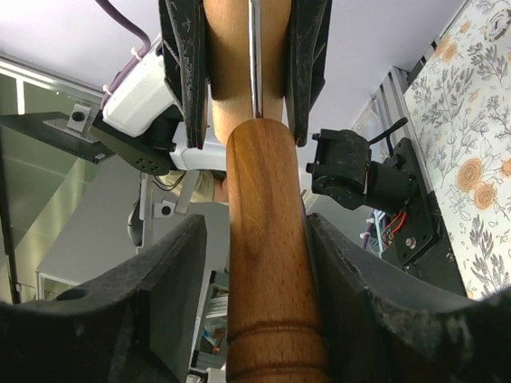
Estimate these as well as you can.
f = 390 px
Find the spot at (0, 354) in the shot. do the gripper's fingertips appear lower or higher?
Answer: higher
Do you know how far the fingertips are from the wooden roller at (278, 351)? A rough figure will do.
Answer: 2 in
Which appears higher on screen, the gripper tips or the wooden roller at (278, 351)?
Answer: the gripper tips
